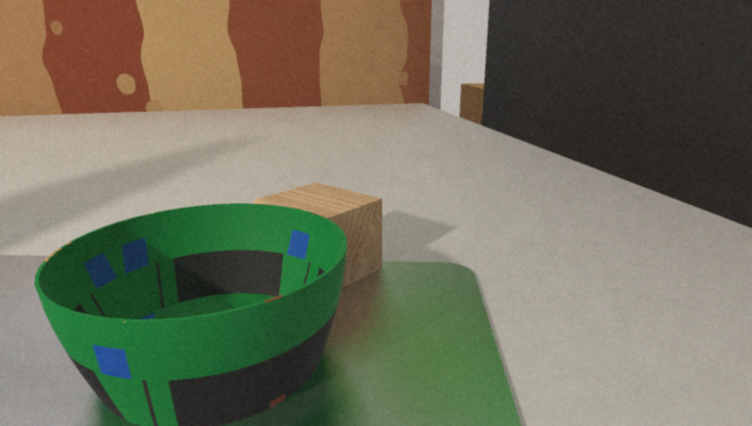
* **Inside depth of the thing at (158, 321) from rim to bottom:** 40mm
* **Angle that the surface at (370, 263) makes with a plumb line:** 0 degrees
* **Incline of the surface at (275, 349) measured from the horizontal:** 78 degrees
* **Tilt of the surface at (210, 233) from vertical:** 11 degrees
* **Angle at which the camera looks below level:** 19 degrees
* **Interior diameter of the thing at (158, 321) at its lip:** 99mm
